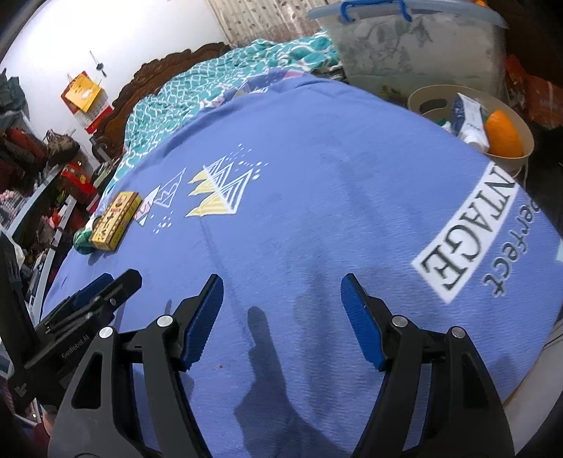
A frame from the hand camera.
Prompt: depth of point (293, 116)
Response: 11.6 inches

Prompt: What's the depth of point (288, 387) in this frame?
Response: 3.8 inches

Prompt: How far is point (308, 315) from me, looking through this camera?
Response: 4.8 inches

